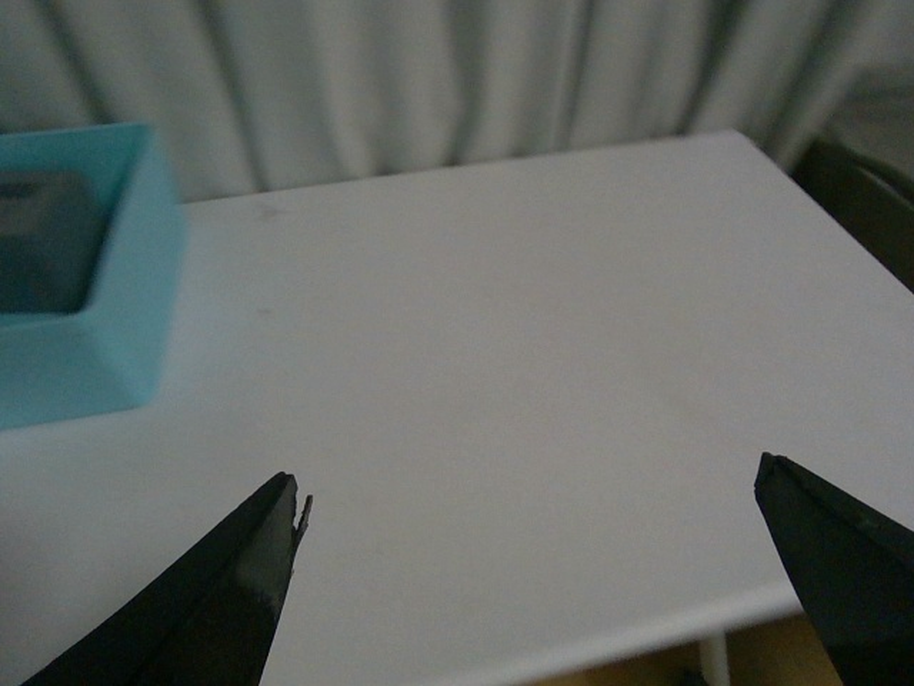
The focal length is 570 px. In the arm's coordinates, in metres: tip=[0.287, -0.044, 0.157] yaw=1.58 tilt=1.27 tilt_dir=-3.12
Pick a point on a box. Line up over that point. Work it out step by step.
Box: pixel (100, 345)
Where the gripper would land: below the image
Error right in the image ≈ -0.241 m
Error up in the image ≈ 0.192 m
Image right, in the arm's axes = (cos(yaw), sin(yaw)) = (cos(1.58), sin(1.58)) = (-0.009, 1.000)
Image up, in the arm's axes = (-sin(yaw), cos(yaw)) = (-1.000, -0.009)
Move = error right · image right + error up · image up = -0.241 · (-0.009, 1.000) + 0.192 · (-1.000, -0.009) = (-0.190, -0.243) m
Goal = tip + move = (0.287, -0.044) + (-0.190, -0.243) = (0.097, -0.287) m
Length of the move = √((-0.190)² + (-0.243)²) = 0.308 m
Lined up before the move (within 0.02 m)? 0.308 ≥ 0.02, so no
